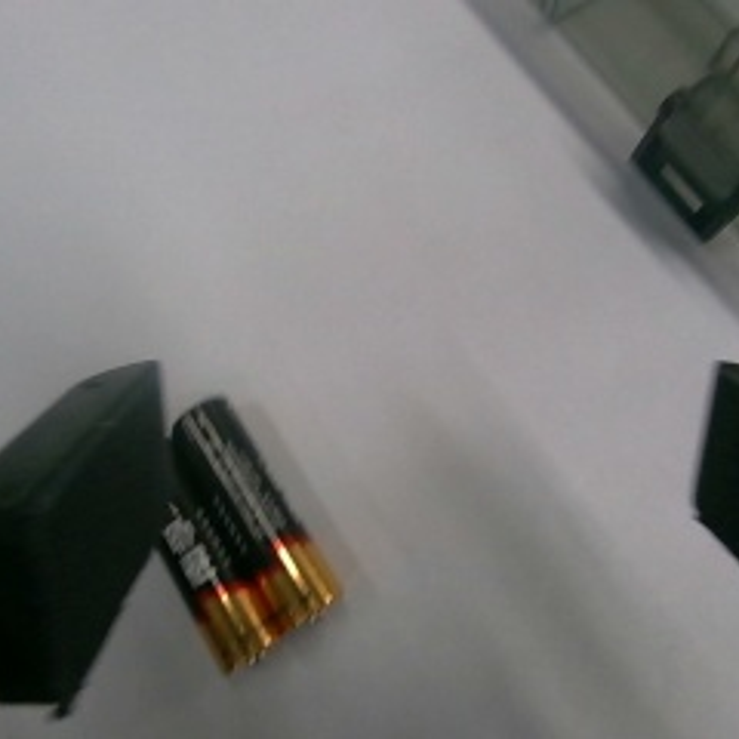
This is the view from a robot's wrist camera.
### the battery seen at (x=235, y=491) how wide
14 millimetres

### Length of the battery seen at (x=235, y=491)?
48 millimetres

